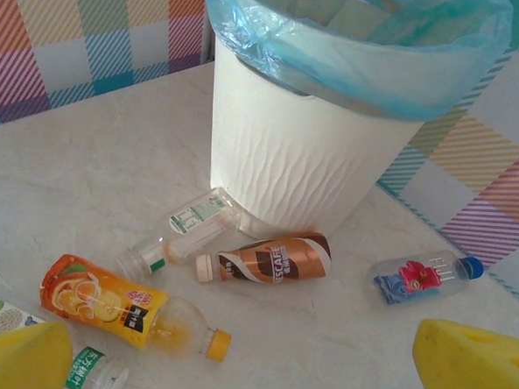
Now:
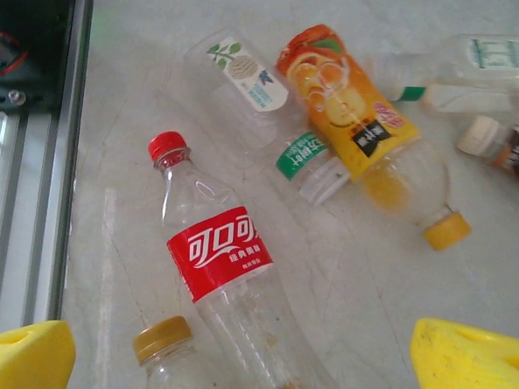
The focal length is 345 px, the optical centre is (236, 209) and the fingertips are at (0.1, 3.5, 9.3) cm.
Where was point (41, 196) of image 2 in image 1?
out of view
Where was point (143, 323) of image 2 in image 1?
out of view
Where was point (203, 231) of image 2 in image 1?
out of view
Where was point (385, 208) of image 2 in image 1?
[173, 356]
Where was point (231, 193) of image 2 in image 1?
out of view
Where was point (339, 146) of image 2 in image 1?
[119, 333]
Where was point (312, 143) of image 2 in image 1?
[86, 360]
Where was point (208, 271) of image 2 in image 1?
out of view
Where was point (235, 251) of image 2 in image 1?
out of view
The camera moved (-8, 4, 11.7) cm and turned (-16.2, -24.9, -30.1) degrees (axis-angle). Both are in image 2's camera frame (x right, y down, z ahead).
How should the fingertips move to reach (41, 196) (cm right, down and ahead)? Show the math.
In image 1: out of view, so can't triangulate
Depth by eye ≈ 29.6 cm
Right of the camera ≈ -16.9 cm
Down from the camera ≈ -1.1 cm
From the fingertips = (right, down, depth) - fingertips = (-16.9, -1.1, 29.6) - (0.1, 3.5, 9.3) = (-17.0, -4.6, 20.3) cm
If I closed now, would that point be between the fingertips? no
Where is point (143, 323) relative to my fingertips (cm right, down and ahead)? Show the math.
In image 1: out of view, so can't triangulate
Depth by eye ≈ 26.8 cm
Right of the camera = (x - centre x) · depth / focal length = (143 - 236) · 26.8 / 345 = -7.2 cm
Down from the camera = (y - centre y) · depth / focal length = (323 - 209) · 26.8 / 345 = 8.9 cm
From the fingertips = (right, down, depth) - fingertips = (-7.2, 8.9, 26.8) - (0.1, 3.5, 9.3) = (-7.3, 5.4, 17.5) cm
If I closed now, would that point be between the fingertips? no
